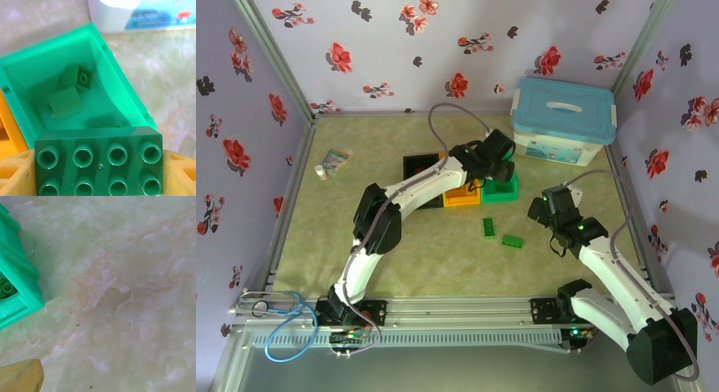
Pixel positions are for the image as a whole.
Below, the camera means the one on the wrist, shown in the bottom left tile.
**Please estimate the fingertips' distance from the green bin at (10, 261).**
0.163 m

